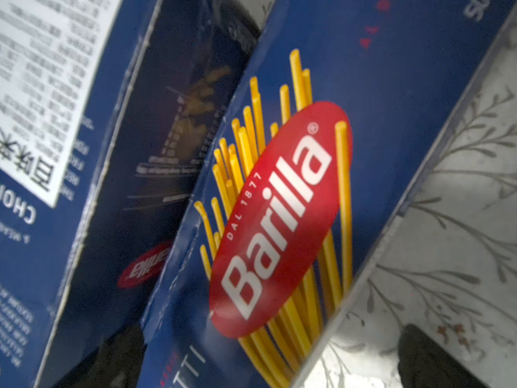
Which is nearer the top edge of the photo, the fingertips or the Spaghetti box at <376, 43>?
The Spaghetti box at <376, 43> is nearer the top of the photo than the fingertips.
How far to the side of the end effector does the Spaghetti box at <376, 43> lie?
About 1.3 in right, I think.
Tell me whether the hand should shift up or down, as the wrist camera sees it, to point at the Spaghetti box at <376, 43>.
Shift up, then it points at the Spaghetti box at <376, 43>.
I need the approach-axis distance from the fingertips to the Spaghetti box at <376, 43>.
1.0 in or so.
